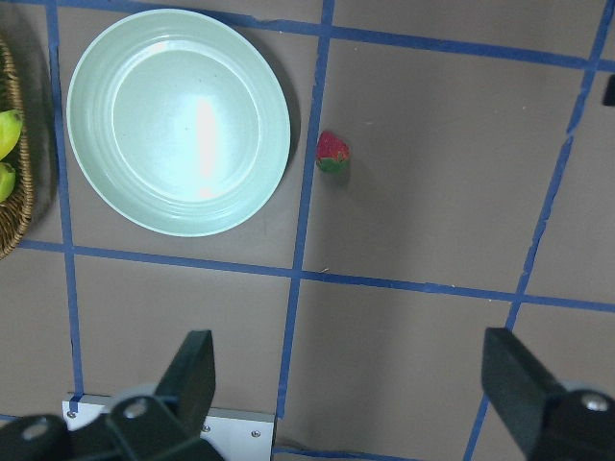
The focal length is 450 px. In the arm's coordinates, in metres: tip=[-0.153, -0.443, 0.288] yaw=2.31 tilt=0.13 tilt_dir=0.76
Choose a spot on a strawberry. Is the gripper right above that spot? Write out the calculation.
Strawberry: at (332, 149)
Going straight down, the gripper lands at: (332, 175)
Offset right in the picture ≈ -0.001 m
Offset up in the picture ≈ 0.024 m
Picture right, in the arm's axes = (cos(yaw), sin(yaw)) = (cos(2.31), sin(2.31)) = (-0.674, 0.739)
Picture up, in the arm's axes = (-sin(yaw), cos(yaw)) = (-0.739, -0.674)
Move = offset right × picture right + offset up × picture up = -0.001 × (-0.674, 0.739) + 0.024 × (-0.739, -0.674) = (-0.017, -0.017) m
New position = tip + move = (-0.153, -0.443) + (-0.017, -0.017) = (-0.170, -0.460) m
Distance to move = √((-0.017)² + (-0.017)²) = 0.024 m
Lined up (within 0.02 m)? 0.024 ≥ 0.02, so no
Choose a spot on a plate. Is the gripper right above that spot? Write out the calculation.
Plate: at (178, 124)
Going straight down, the gripper lands at: (332, 175)
Offset right in the picture ≈ -0.142 m
Offset up in the picture ≈ 0.047 m
Picture right, in the arm's axes = (cos(yaw), sin(yaw)) = (cos(2.31), sin(2.31)) = (-0.674, 0.739)
Picture up, in the arm's axes = (-sin(yaw), cos(yaw)) = (-0.739, -0.674)
Move = offset right × picture right + offset up × picture up = -0.142 × (-0.674, 0.739) + 0.047 × (-0.739, -0.674) = (0.061, -0.137) m
New position = tip + move = (-0.153, -0.443) + (0.061, -0.137) = (-0.092, -0.580) m
Distance to move = √(0.061² + (-0.137)²) = 0.150 m
Lined up (within 0.02 m)? 0.150 ≥ 0.02, so no
